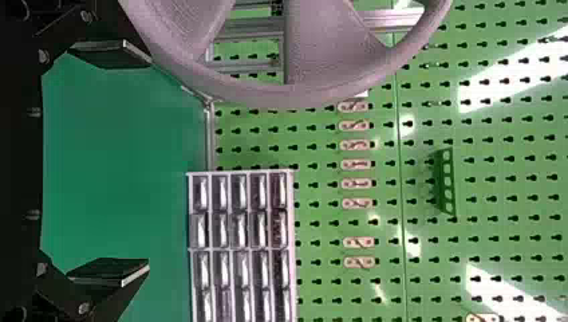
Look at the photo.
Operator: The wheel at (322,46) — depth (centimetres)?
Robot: approx. 23 cm
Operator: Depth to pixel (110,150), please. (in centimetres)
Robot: approx. 38 cm
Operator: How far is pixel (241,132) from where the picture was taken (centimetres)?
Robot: approx. 77 cm
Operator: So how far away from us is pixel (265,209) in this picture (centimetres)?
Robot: approx. 59 cm
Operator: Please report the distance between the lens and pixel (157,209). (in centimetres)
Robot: approx. 50 cm
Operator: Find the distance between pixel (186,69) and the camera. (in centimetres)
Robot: approx. 20 cm
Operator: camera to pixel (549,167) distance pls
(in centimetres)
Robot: approx. 71 cm
